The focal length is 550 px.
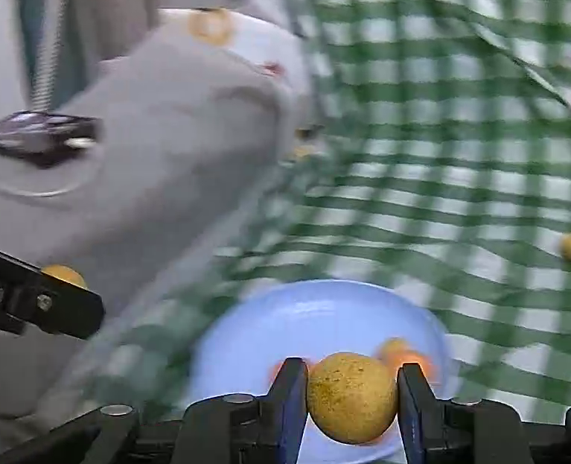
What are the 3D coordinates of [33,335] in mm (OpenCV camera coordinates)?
(-207, 82, 418)

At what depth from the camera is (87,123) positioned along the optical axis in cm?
50.2

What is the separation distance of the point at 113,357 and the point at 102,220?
0.399 ft

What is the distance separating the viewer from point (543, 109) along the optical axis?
25.00 inches

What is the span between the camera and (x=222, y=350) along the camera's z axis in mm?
447

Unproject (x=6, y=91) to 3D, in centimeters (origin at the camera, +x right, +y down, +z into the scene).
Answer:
(-63.4, -31.3, 111.7)

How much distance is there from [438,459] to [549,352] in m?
0.38

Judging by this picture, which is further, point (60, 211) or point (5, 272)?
point (60, 211)

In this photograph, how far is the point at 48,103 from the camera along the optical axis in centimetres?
88.5

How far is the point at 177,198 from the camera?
0.57 meters

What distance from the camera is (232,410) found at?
9.7cm

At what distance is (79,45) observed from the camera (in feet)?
3.23

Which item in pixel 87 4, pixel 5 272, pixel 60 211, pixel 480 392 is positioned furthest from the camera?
pixel 87 4

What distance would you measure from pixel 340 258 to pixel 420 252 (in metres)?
0.08

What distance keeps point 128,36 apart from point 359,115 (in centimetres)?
55.8

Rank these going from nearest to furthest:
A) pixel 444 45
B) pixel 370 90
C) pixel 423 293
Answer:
pixel 423 293 < pixel 444 45 < pixel 370 90

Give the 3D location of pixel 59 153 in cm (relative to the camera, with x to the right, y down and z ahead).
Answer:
(-20.5, -7.0, 47.0)

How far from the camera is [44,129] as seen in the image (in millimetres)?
510

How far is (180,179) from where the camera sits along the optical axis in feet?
1.85

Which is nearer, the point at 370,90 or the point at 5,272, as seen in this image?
the point at 5,272

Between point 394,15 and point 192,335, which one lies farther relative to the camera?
point 394,15

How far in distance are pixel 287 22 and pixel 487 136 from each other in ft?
1.07

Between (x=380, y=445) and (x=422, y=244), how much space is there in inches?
9.68
